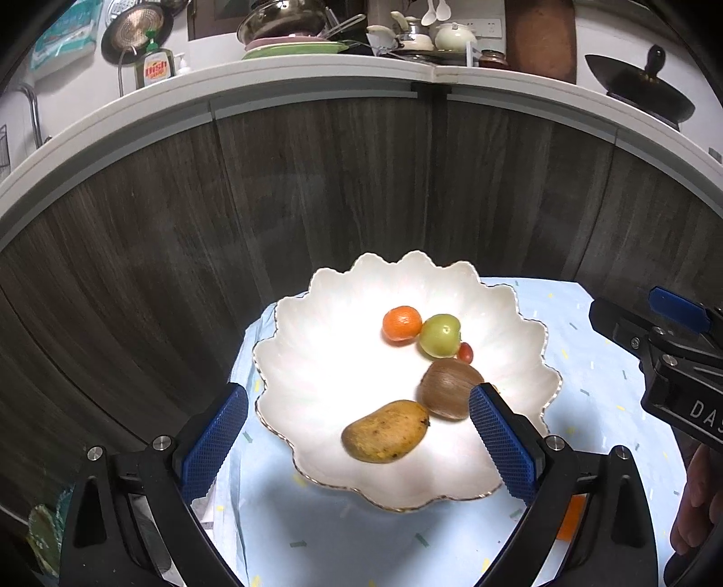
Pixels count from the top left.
The scalloped bowl at x=316, y=316 is more remote from the camera than the mango at x=384, y=430 by 10cm.
Looking through the camera, point x=327, y=405 is about 26cm away.
The range from the camera to point x=226, y=177 is 32cm.
The depth of point x=576, y=248 exceeds that of point x=122, y=336 by 8cm.
